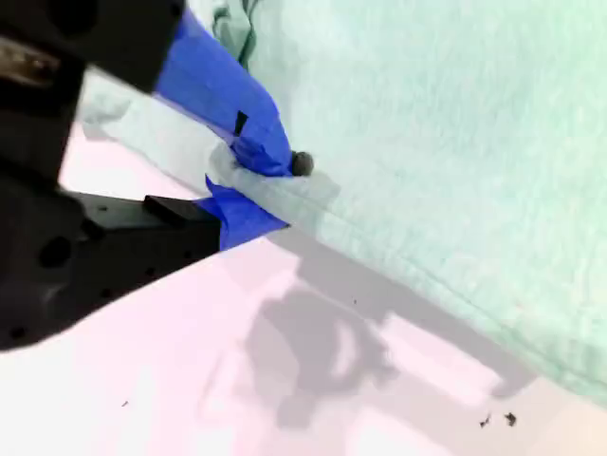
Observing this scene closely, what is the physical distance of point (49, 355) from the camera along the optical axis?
0.236m

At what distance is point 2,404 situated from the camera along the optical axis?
244mm

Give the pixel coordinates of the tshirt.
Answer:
[427, 142]

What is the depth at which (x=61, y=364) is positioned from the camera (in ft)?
0.751

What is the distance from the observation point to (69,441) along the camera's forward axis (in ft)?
0.688
